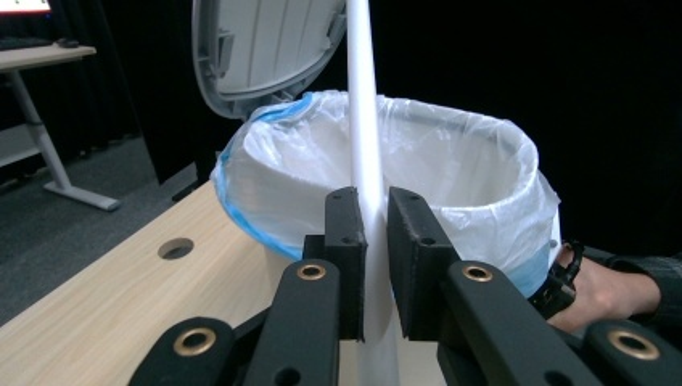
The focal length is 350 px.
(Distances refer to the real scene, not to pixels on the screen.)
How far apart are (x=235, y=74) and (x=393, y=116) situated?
160 millimetres

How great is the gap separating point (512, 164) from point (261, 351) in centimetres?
25.5

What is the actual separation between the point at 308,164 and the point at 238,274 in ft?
0.770

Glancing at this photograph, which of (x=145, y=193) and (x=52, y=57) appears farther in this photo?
(x=145, y=193)

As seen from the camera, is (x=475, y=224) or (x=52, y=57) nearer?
(x=475, y=224)

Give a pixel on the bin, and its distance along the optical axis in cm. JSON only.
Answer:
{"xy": [449, 185], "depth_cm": 32.6}

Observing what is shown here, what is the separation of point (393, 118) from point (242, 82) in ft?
0.502

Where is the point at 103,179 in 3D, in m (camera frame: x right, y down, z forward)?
(-1.268, -0.070, 1.860)

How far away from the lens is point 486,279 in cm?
6.8

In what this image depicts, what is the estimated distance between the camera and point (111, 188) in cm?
177.9

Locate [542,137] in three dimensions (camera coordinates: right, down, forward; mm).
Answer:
(596, -161, 1014)

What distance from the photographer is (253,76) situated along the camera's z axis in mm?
262

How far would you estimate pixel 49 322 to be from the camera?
39.5 cm

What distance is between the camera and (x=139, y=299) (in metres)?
0.424

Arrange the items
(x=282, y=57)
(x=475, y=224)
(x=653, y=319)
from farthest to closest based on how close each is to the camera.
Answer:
(x=653, y=319)
(x=282, y=57)
(x=475, y=224)

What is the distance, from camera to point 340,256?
7.6 cm

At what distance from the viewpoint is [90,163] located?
6.593ft

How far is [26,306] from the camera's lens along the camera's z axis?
1149 mm
